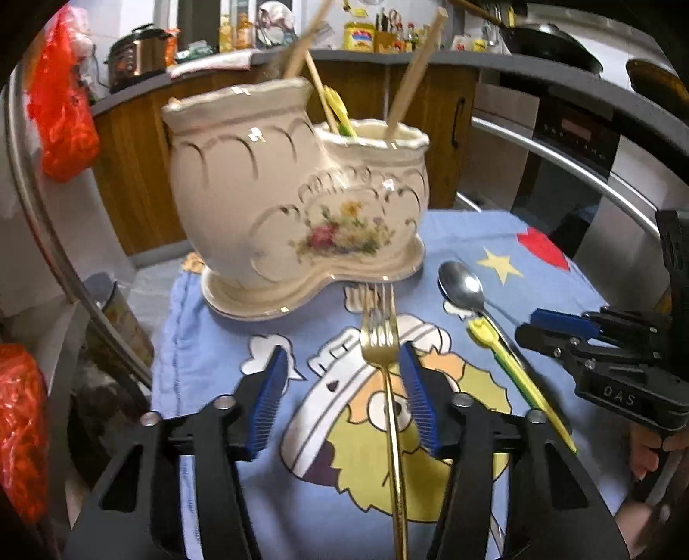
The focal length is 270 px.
> Depth-wise, which is further back, the point at <214, 199> or the gold fork at <380, 337>?
The gold fork at <380, 337>
> Depth-wise, which is further back, the point at <439, 199> or the point at <482, 321>?
The point at <439, 199>
> Depth-wise, which is further back, the point at <164, 160> or the point at <339, 453>?
The point at <164, 160>
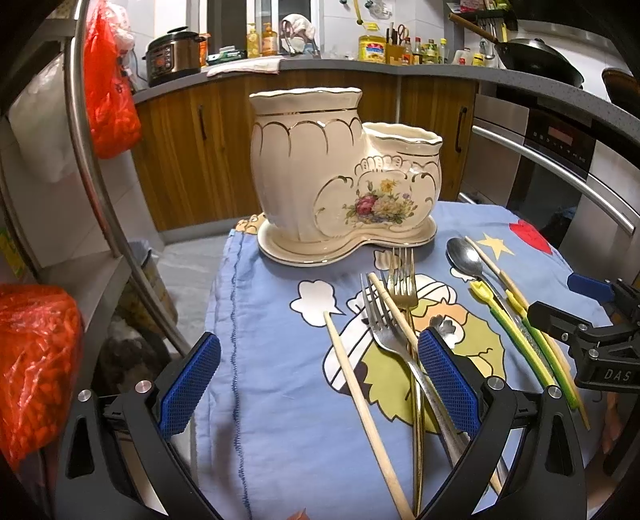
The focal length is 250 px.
> Depth-wise, which is further back, the point at <378, 208> or the cream ceramic holder at <340, 172>?
The point at <378, 208>
> Depth-wise, which is further back, the point at <254, 224> or the point at <504, 332>?
The point at <254, 224>
> Depth-wise, which is further back, the point at <313, 229> or the point at <169, 425>?
The point at <313, 229>
